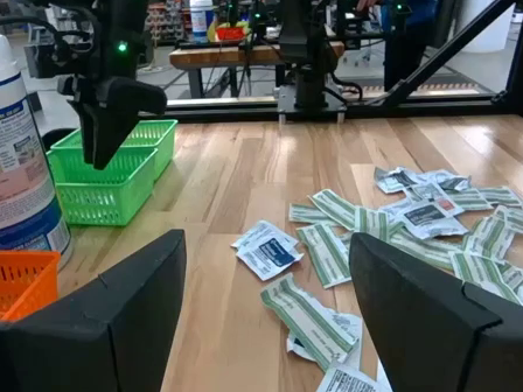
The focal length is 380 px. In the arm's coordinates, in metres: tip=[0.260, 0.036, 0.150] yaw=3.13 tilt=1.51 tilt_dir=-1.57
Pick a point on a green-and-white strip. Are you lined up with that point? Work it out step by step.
Green-and-white strip: pixel (327, 342)
Spot straight below the gripper: below the image
Offset right in the image ~ 0.040 m
Offset up in the image ~ 0.115 m
Image right, in the arm's axes = (cos(yaw), sin(yaw)) = (cos(3.13), sin(3.13)) = (-1.000, 0.012)
Image up, in the arm's axes = (-sin(yaw), cos(yaw)) = (-0.012, -1.000)
Move = offset right * image right + offset up * image up = 0.040 * (-1.000, 0.012) + 0.115 * (-0.012, -1.000) = (-0.041, -0.115) m
New position = tip + move = (0.260, 0.036) + (-0.041, -0.115) = (0.219, -0.079) m
Length of the move = sqrt((-0.041)**2 + (-0.115)**2) = 0.122 m
Lined up (within 0.02 m)? 0.122 >= 0.02, so no
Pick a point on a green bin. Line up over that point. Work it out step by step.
Green bin: pixel (104, 195)
Spot straight below the gripper: below the image
Offset right in the image ~ -0.169 m
Offset up in the image ~ 0.281 m
Image right, in the arm's axes = (cos(yaw), sin(yaw)) = (cos(3.13), sin(3.13)) = (-1.000, 0.012)
Image up, in the arm's axes = (-sin(yaw), cos(yaw)) = (-0.012, -1.000)
Move = offset right * image right + offset up * image up = -0.169 * (-1.000, 0.012) + 0.281 * (-0.012, -1.000) = (0.166, -0.283) m
New position = tip + move = (0.260, 0.036) + (0.166, -0.283) = (0.426, -0.247) m
Length of the move = sqrt(0.166**2 + (-0.283)**2) = 0.328 m
Lined up before the move (within 0.02 m)? 0.328 >= 0.02, so no
